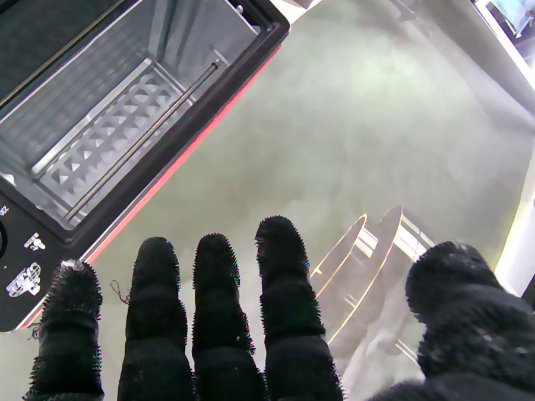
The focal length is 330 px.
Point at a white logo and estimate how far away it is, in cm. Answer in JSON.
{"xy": [26, 282], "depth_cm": 21.0}
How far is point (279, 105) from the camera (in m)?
0.794
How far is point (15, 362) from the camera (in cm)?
51.8
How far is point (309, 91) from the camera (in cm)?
82.6
